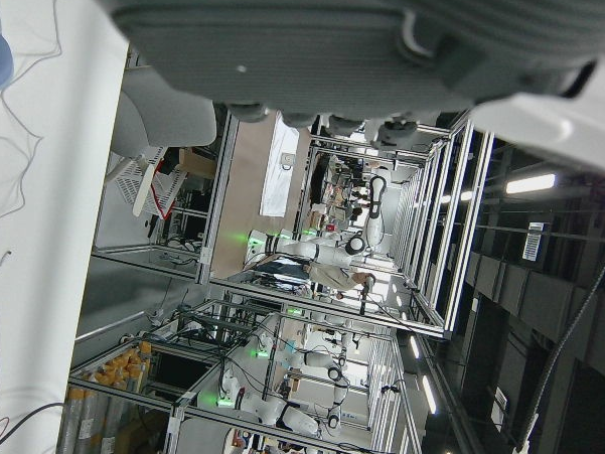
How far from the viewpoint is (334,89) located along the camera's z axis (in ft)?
0.375

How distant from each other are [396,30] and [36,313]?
1084mm

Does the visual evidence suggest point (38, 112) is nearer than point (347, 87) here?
No

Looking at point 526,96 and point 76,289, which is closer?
point 526,96

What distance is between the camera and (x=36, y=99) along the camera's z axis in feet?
3.007

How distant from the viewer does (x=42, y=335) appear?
99.8 centimetres

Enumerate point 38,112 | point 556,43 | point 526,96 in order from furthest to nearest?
point 38,112
point 526,96
point 556,43

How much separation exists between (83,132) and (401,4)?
3.417ft

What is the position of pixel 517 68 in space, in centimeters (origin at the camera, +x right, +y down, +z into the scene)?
(4.2, -3.1, 9.0)

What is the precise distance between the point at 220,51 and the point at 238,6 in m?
0.013

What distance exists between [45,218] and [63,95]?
0.848ft

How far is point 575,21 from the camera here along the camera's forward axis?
79mm

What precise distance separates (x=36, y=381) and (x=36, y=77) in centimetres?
63.6

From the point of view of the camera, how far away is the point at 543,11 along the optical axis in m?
0.079

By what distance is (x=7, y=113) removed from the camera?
0.883 m

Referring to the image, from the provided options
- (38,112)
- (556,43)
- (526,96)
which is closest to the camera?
(556,43)

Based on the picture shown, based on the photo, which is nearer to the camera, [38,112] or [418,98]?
[418,98]

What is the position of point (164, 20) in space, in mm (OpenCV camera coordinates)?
(-30, -44, 99)

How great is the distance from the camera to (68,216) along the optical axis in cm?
99.9

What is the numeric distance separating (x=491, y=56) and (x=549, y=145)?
0.131ft

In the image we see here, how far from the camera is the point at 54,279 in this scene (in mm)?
997

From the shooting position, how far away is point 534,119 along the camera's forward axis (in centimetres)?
11.0

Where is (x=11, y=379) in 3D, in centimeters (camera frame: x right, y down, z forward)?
(-60.8, 31.8, 96.8)
